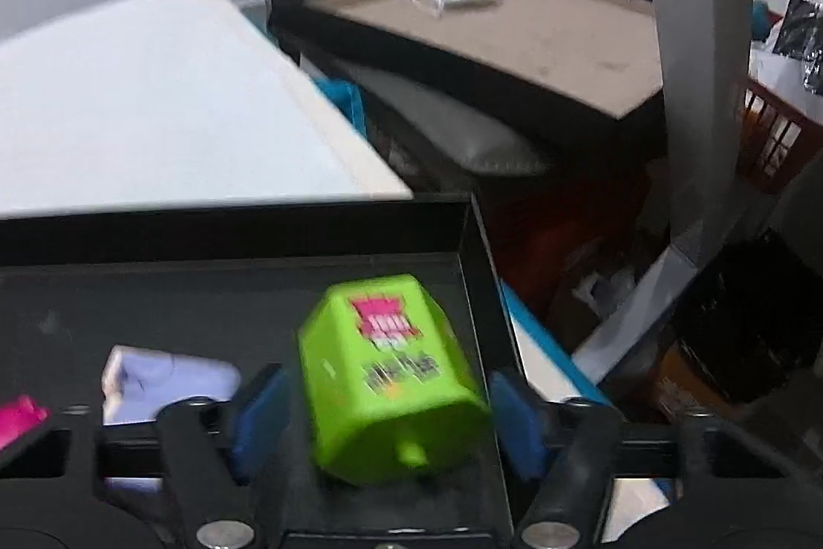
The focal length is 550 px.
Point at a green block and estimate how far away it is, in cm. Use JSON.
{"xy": [386, 385], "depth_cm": 14.9}
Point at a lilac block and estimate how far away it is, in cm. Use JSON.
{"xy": [171, 385], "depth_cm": 15.4}
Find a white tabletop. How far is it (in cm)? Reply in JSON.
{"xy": [78, 125], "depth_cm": 33.6}
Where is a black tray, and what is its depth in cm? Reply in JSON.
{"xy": [152, 236], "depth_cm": 23.0}
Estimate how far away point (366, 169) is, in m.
0.299
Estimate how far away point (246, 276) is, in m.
0.239
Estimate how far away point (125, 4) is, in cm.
49.3
